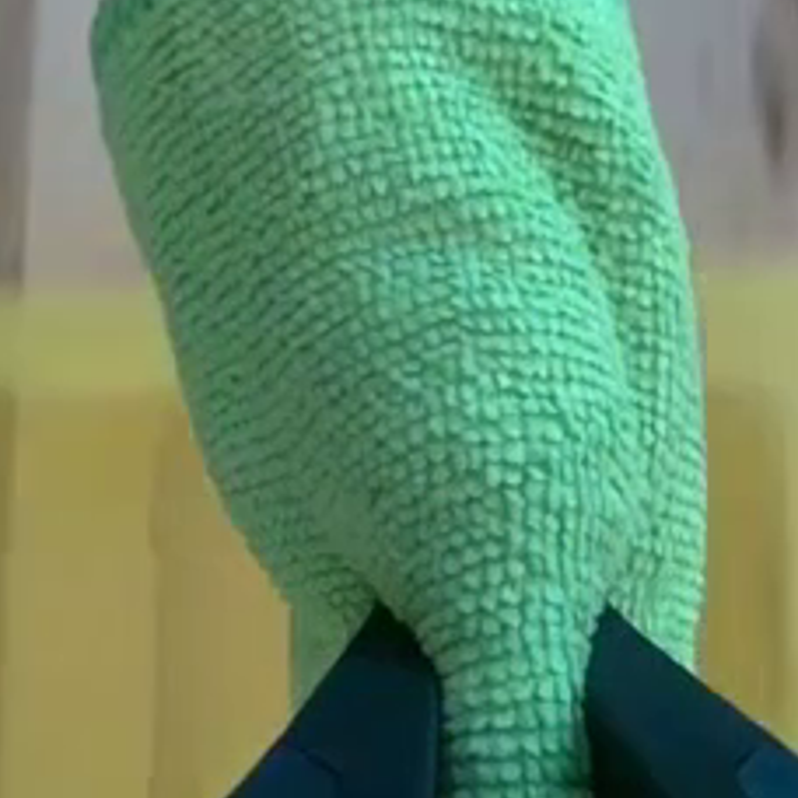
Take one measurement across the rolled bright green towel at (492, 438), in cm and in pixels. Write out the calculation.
Actual size ≈ 4.7 cm
Opposite edges: (225, 508), (700, 385)
Size in pixels = √((700 − 225)² + (508 − 385)²) = 491 px
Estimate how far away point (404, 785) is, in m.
0.07
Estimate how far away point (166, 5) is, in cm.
10.8
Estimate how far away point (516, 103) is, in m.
0.11
